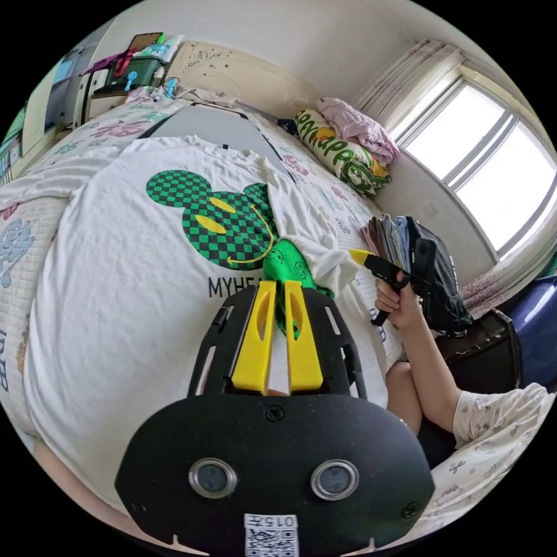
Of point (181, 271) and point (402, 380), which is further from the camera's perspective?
point (402, 380)

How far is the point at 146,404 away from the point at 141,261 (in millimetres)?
223

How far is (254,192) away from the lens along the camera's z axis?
495mm

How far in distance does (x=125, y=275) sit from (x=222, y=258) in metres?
0.180

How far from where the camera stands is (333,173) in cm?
146.2

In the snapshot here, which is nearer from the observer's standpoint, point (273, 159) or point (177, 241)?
point (177, 241)

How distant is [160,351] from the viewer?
19.7 centimetres

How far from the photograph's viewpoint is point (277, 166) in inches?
28.36

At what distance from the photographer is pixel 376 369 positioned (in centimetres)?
37.8

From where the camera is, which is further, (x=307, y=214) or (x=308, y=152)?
(x=308, y=152)

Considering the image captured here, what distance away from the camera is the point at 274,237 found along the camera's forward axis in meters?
0.428

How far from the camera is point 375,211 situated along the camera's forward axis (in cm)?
157.2

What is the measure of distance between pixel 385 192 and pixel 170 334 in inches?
91.16

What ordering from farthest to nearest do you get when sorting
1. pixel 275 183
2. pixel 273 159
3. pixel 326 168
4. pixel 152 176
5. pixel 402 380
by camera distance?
pixel 326 168, pixel 273 159, pixel 275 183, pixel 402 380, pixel 152 176

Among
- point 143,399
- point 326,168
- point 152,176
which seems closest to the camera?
point 143,399

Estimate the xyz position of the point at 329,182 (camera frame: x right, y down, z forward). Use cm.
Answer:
(38.3, -71.0, 114.6)

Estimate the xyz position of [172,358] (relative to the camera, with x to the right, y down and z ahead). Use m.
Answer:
(-0.149, 0.112, 0.202)

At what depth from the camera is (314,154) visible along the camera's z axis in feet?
5.053

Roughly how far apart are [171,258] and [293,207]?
0.430 meters

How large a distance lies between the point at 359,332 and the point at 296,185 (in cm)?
63.4

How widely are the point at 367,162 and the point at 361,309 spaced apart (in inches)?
65.16

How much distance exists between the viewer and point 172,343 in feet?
0.695

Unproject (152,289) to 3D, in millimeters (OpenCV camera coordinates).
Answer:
(-198, 18, 231)
